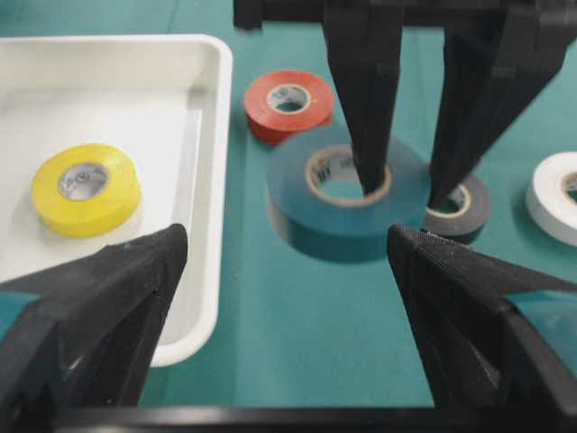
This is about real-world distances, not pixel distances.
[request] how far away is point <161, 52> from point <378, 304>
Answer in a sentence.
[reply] The real-world distance between point <378, 304> and point <161, 52> is approximately 28.0 centimetres.
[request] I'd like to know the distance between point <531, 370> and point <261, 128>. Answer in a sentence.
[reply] Going straight from point <531, 370> to point <261, 128> covers 38.9 centimetres.
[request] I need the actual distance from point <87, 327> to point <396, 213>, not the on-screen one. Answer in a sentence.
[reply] distance from point <87, 327> to point <396, 213> is roughly 14.6 centimetres
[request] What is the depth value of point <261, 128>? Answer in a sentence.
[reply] The camera sees point <261, 128> at a depth of 46.1 centimetres.
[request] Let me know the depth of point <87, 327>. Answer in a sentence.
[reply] The camera sees point <87, 327> at a depth of 10.4 centimetres.
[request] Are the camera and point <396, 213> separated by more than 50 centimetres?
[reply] No.
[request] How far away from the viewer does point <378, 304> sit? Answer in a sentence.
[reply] The estimated depth of point <378, 304> from the camera is 38.2 centimetres.
